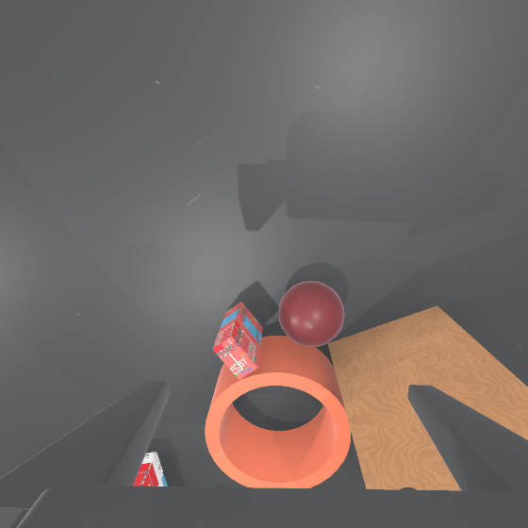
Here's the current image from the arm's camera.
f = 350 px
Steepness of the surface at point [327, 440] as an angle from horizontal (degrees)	90
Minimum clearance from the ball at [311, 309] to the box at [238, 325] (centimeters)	2
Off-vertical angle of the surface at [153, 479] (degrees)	0
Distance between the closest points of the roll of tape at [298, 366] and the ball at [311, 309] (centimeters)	1
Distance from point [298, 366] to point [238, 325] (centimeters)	5
